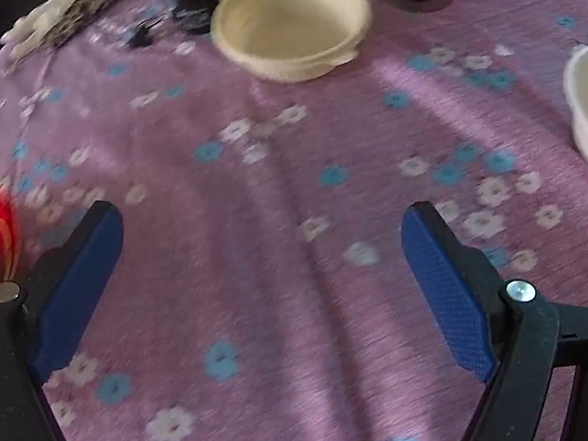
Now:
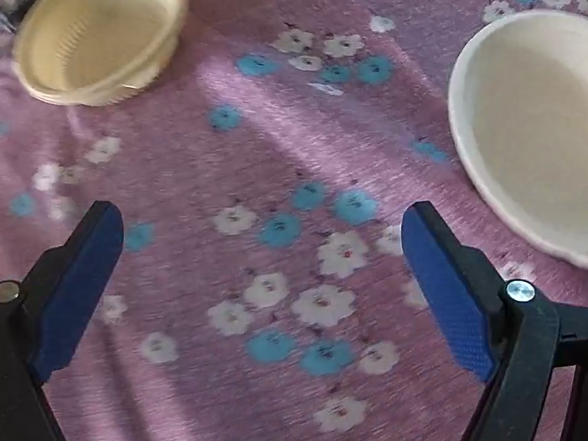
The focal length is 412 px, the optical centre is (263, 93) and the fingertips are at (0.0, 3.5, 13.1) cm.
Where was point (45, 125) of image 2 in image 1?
[226, 92]
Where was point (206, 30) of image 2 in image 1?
[376, 37]
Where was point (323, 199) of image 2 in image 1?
[477, 155]
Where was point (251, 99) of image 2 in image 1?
[419, 87]
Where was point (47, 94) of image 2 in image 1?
[257, 61]
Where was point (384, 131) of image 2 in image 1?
[515, 113]
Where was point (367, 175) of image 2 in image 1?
[509, 139]
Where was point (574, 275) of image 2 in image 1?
out of view
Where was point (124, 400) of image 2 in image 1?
[325, 302]
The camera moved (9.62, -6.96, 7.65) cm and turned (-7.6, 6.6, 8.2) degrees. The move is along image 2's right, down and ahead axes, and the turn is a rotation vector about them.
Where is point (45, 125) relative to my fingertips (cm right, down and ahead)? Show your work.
In image 1: (226, 92)
Lens distortion: too large to triangulate
Estimated depth: about 30.4 cm
Right of the camera: about -17.9 cm
Down from the camera: about 2.6 cm
From the fingertips = (right, down, depth) - fingertips = (-17.9, 2.6, 30.4) - (0.0, 3.5, 13.1) = (-17.9, -0.9, 17.3) cm
Between the fingers? no
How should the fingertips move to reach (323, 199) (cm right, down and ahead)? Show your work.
In image 1: (477, 155)
Lens distortion: large, but it has little effect on this depth
With the camera's turn undone = (477, 155) rotated by (7.6, -6.6, -8.2) degrees = (421, 72)
Disparity in y = 72 - 199 = -127 px
Pixels from centre = 72 - 93 = -21 px
Depth = (focal length * move down - pixels from centre * move ahead) / disparity = (412 * (-6.96) - (-21) * 7.65) / (-127) = (-2867.52 - (-160.65)) / (-127) = -2706.87 / (-127) = 21.3 cm
Right of the camera: about 3.2 cm
Down from the camera: about 5.6 cm
From the fingertips = (right, down, depth) - fingertips = (3.2, 5.6, 21.3) - (0.0, 3.5, 13.1) = (3.2, 2.1, 8.2) cm
Between the fingers? no
